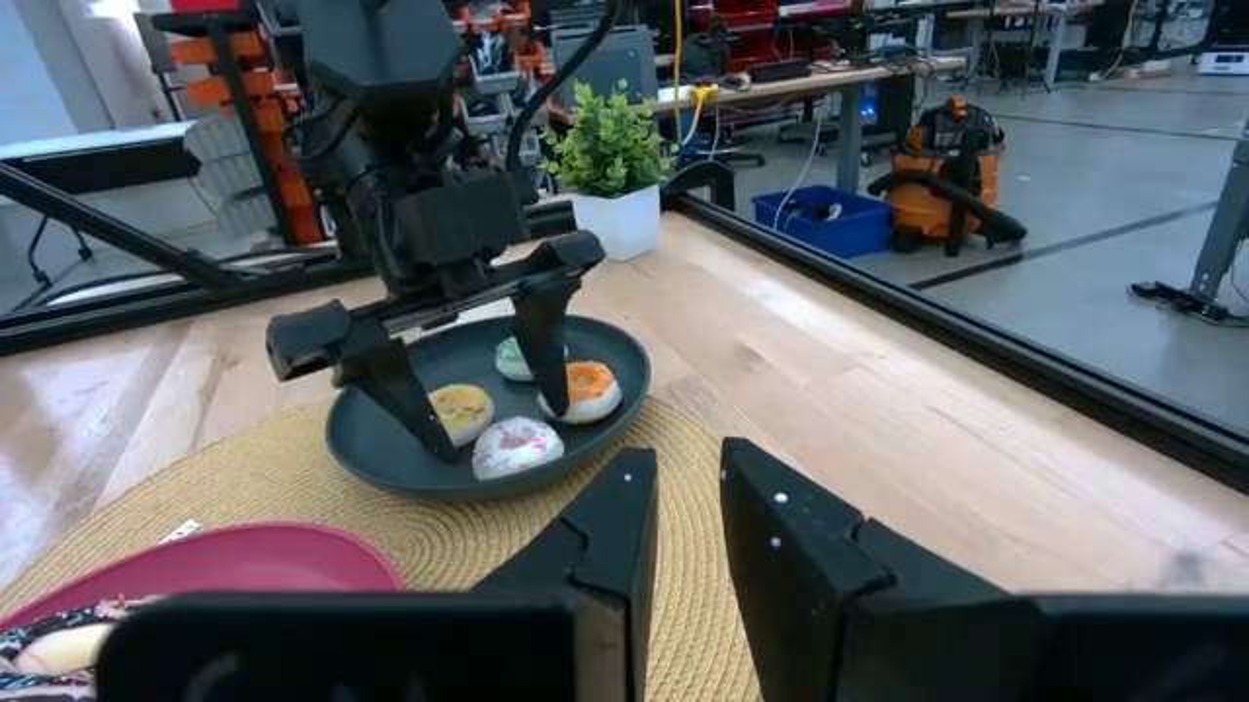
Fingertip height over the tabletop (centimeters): 14.4
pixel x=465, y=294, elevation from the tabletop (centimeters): 9.5
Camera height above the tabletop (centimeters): 21.0
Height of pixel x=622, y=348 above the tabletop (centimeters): 2.0
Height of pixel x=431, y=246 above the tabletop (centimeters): 13.2
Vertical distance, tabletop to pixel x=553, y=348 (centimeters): 5.4
